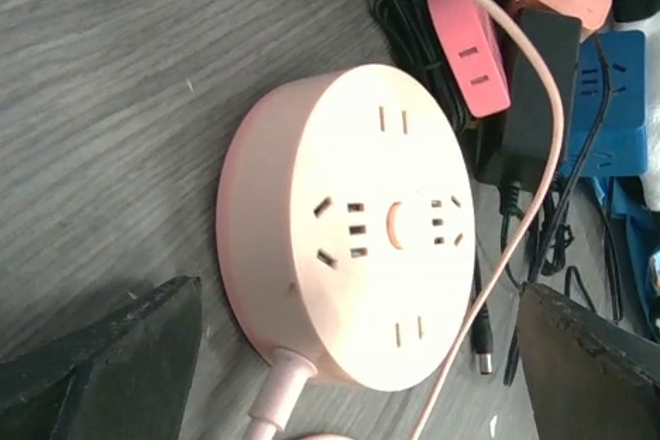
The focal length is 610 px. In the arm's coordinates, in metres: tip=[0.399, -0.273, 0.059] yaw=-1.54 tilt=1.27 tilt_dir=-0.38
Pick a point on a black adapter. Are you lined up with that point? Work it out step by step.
Black adapter: pixel (515, 130)
Going straight down, the gripper lands at: (318, 293)
Gap right in the image ≈ 0.116 m
Gap up in the image ≈ 0.075 m
Image right, in the arm's axes = (cos(yaw), sin(yaw)) = (cos(-1.54), sin(-1.54)) = (0.031, -1.000)
Image up, in the arm's axes = (-sin(yaw), cos(yaw)) = (1.000, 0.031)
Move = gap right × image right + gap up × image up = 0.116 × (0.031, -1.000) + 0.075 × (1.000, 0.031) = (0.079, -0.114) m
Target = tip + move = (0.399, -0.273) + (0.079, -0.114) = (0.478, -0.387) m
Distance to move = √(0.079² + (-0.114)²) = 0.139 m
Lined up (within 0.02 m)? 0.139 ≥ 0.02, so no
